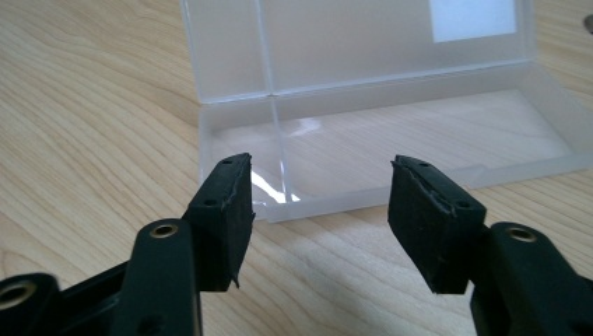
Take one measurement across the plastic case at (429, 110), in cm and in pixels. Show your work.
True size ≈ 24.5 cm
Edges: (200, 110), (585, 110)
Size in pixels = 585 − 200 = 385 px
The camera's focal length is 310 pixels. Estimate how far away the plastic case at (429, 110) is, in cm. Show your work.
Distance from the camera = focal length × true size ÷ size in pixels = 310 × 24.5 ÷ 385 = 19.7 cm
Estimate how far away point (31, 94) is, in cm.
21.4
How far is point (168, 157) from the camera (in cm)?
18.0
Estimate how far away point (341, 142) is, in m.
0.18
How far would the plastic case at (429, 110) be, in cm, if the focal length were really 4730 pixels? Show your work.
Distance from the camera = focal length × true size ÷ size in pixels = 4730 × 24.5 ÷ 385 = 301.0 cm
